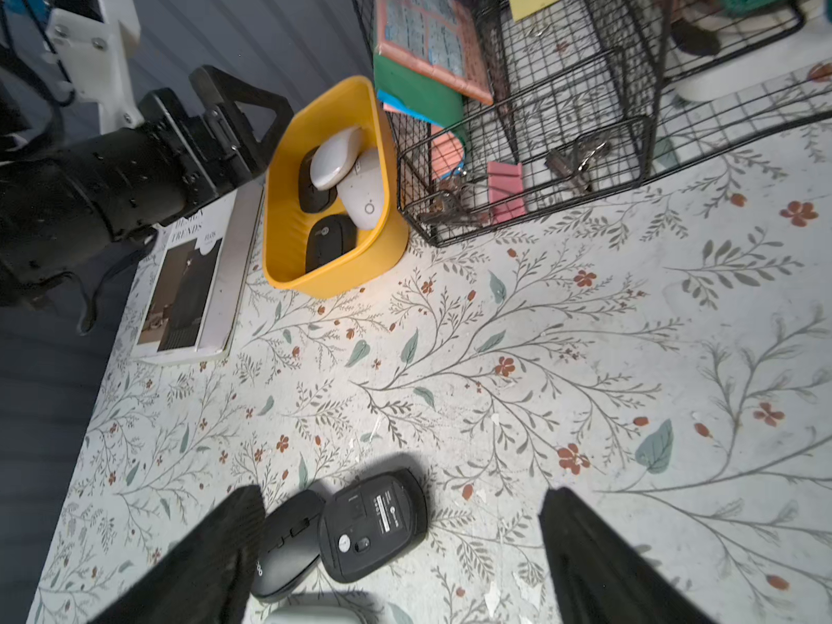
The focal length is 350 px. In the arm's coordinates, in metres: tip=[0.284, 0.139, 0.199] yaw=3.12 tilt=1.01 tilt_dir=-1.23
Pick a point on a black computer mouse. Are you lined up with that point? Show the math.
Black computer mouse: at (290, 547)
Going straight down, the gripper lands at: (540, 494)
Offset right in the image ~ -0.206 m
Offset up in the image ~ -0.040 m
Image right, in the arm's axes = (cos(yaw), sin(yaw)) = (cos(3.12), sin(3.12)) = (-1.000, 0.022)
Image up, in the arm's axes = (-sin(yaw), cos(yaw)) = (-0.022, -1.000)
Move = offset right * image right + offset up * image up = -0.206 * (-1.000, 0.022) + (-0.040) * (-0.022, -1.000) = (0.207, 0.035) m
Goal = tip + move = (0.284, 0.139) + (0.207, 0.035) = (0.491, 0.174) m
Distance to move = sqrt(0.207**2 + 0.035**2) = 0.210 m
Lined up (within 0.02 m)? 0.210 >= 0.02, so no
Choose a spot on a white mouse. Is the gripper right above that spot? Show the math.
White mouse: at (335, 154)
Going straight down, the gripper lands at: (540, 494)
Offset right in the image ~ -0.162 m
Offset up in the image ~ 0.323 m
Image right, in the arm's axes = (cos(yaw), sin(yaw)) = (cos(3.12), sin(3.12)) = (-1.000, 0.022)
Image up, in the arm's axes = (-sin(yaw), cos(yaw)) = (-0.022, -1.000)
Move = offset right * image right + offset up * image up = -0.162 * (-1.000, 0.022) + 0.323 * (-0.022, -1.000) = (0.155, -0.327) m
Goal = tip + move = (0.284, 0.139) + (0.155, -0.327) = (0.439, -0.188) m
Distance to move = sqrt(0.155**2 + (-0.327)**2) = 0.362 m
Lined up (within 0.02 m)? 0.362 >= 0.02, so no
